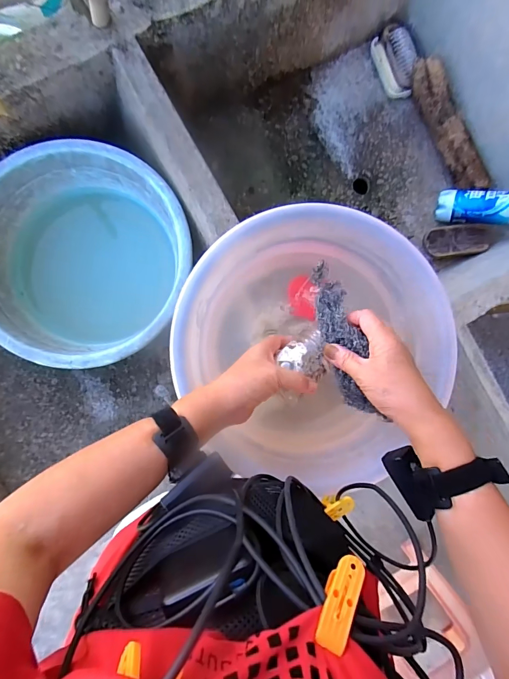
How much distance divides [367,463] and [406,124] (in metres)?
0.71

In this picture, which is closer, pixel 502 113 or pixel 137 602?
pixel 137 602

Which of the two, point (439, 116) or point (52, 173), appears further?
point (439, 116)

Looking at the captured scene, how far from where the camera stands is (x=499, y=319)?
4.162ft

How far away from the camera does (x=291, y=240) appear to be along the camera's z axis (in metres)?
0.49

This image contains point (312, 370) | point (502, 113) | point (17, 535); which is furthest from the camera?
point (502, 113)

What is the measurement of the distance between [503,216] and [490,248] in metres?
0.07

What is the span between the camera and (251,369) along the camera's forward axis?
39.7 centimetres

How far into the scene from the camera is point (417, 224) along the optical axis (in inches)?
30.03

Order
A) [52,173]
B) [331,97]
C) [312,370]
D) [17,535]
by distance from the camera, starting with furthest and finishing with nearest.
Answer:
1. [331,97]
2. [52,173]
3. [312,370]
4. [17,535]

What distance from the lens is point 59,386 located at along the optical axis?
2.281 ft

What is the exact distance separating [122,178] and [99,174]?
42mm

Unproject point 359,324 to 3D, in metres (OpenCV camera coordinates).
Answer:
(0.117, -0.017, 0.408)

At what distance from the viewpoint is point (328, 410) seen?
52.8cm

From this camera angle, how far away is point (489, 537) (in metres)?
0.30

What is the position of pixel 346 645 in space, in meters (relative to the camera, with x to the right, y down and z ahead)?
(0.057, 0.189, 0.226)

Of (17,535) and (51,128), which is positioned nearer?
(17,535)

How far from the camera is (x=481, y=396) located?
1.33 m

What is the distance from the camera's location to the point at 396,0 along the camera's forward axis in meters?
0.72

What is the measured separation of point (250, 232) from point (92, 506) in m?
0.33

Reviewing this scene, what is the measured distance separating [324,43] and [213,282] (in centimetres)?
60.5

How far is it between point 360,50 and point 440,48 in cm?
15.5

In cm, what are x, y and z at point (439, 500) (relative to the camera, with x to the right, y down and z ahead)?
(16.8, 14.6, 33.2)
